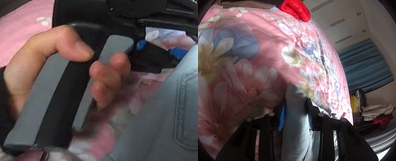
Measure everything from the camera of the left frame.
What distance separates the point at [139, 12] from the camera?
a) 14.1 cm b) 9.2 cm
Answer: a)
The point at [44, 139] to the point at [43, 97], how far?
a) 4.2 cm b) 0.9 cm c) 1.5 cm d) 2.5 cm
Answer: d)
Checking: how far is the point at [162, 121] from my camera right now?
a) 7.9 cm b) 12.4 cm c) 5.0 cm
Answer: b)
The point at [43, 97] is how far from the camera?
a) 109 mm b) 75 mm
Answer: a)
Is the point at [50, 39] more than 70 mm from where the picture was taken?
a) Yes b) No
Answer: a)
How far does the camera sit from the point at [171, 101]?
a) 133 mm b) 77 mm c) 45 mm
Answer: a)
